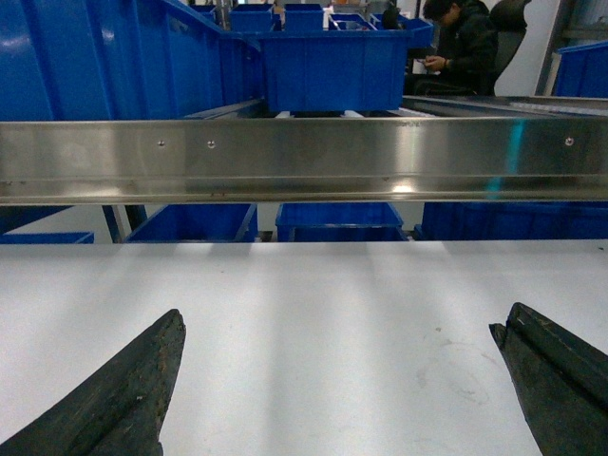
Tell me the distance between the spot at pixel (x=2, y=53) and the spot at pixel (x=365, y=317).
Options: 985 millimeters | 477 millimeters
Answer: 477 millimeters
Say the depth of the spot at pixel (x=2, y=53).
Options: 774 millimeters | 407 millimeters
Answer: 407 millimeters
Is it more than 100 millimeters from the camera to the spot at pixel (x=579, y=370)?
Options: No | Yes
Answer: No
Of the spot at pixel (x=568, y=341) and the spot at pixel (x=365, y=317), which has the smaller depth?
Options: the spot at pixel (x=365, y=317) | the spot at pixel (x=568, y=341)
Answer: the spot at pixel (x=568, y=341)
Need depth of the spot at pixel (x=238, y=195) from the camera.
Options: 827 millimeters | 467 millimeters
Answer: 467 millimeters
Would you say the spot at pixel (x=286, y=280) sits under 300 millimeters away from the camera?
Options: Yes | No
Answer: No
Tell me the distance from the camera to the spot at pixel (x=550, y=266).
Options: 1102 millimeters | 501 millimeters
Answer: 501 millimeters
